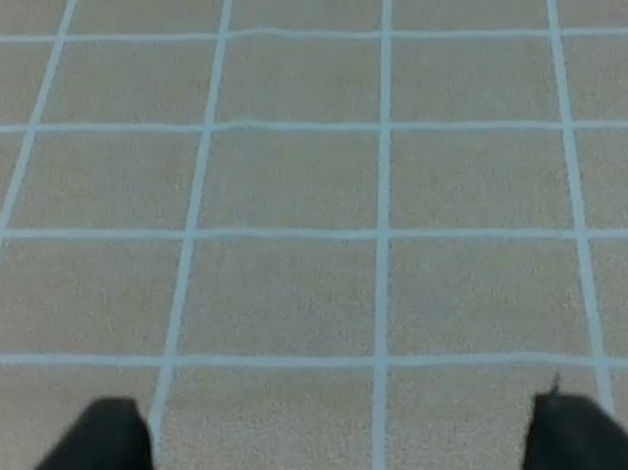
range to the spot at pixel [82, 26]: 36.9 centimeters
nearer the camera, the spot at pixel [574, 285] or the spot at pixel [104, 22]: The spot at pixel [574, 285]
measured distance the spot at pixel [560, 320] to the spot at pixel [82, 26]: 16.2 centimeters
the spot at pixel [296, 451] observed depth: 27.3 centimeters
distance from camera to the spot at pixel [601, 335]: 29.1 centimeters
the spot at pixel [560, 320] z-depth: 29.3 centimeters
